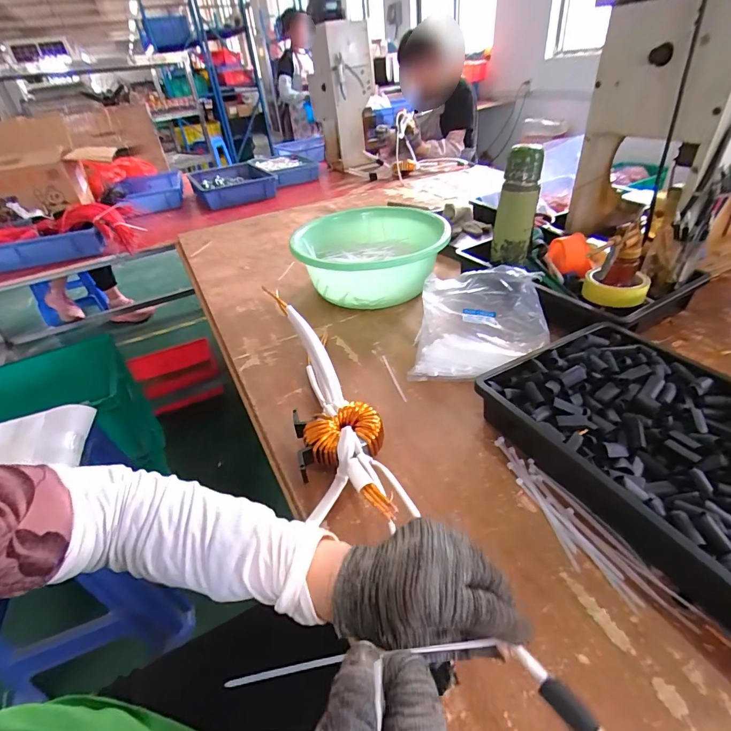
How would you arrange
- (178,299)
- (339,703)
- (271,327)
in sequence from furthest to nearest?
(178,299) > (271,327) > (339,703)

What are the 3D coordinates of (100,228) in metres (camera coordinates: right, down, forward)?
(-0.768, -0.397, 1.158)

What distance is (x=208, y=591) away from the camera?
31.1 centimetres

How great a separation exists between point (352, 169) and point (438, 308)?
4.343ft

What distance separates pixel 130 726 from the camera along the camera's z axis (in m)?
0.36

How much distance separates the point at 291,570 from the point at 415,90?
2420mm

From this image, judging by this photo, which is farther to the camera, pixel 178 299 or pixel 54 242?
pixel 178 299

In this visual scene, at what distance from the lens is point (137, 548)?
0.31 metres

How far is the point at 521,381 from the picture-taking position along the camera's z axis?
19.62 inches

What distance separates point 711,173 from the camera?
2.156 ft

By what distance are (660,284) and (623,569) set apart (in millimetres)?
510

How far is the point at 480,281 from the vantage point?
0.69 metres

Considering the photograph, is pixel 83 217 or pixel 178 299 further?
pixel 178 299

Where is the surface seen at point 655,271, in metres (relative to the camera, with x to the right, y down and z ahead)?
(0.484, -0.157, 0.665)

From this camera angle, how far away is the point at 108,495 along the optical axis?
0.31 meters

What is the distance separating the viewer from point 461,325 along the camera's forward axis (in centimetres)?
63.8

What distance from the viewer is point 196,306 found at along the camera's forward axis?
227.2cm

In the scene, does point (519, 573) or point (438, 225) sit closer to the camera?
point (519, 573)

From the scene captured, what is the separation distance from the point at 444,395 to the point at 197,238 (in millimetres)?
966

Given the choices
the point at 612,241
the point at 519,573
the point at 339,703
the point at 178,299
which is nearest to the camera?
the point at 339,703

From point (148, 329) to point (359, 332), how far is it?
2.01 meters

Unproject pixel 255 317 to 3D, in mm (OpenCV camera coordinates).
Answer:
(-223, -97, 808)

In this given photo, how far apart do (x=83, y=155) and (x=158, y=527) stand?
1.71 meters
